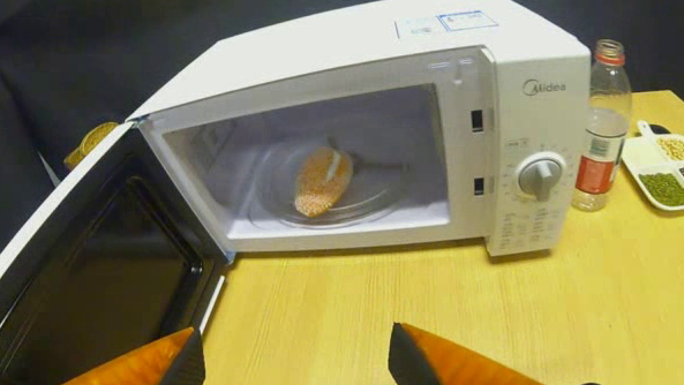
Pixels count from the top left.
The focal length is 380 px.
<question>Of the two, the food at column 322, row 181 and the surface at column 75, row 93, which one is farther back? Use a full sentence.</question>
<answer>Between the food at column 322, row 181 and the surface at column 75, row 93, the greater distance from the camera belongs to the surface at column 75, row 93.</answer>
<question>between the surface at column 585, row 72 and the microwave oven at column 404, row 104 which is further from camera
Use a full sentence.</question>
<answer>Seen from the camera, of the surface at column 585, row 72 and the microwave oven at column 404, row 104 the further one is the microwave oven at column 404, row 104.</answer>
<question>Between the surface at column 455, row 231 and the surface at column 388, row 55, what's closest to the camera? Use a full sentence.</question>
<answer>From the camera's viewpoint, the closer of the surface at column 455, row 231 and the surface at column 388, row 55 is the surface at column 388, row 55.</answer>
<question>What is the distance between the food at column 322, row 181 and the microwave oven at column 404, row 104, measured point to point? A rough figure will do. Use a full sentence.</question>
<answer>Measured in 3D, the distance from the food at column 322, row 181 to the microwave oven at column 404, row 104 is 0.25 m.</answer>
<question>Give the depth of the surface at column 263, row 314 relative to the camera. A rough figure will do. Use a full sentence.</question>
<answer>In camera coordinates, the surface at column 263, row 314 has a depth of 0.39 m.</answer>
